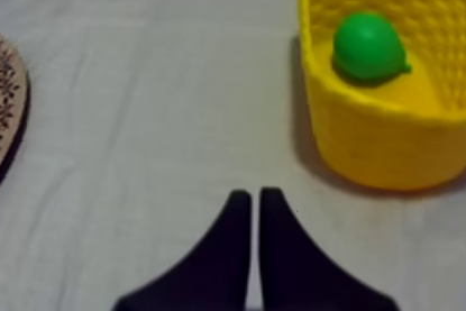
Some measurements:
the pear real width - 6.6 centimeters
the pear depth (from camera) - 37.6 centimeters
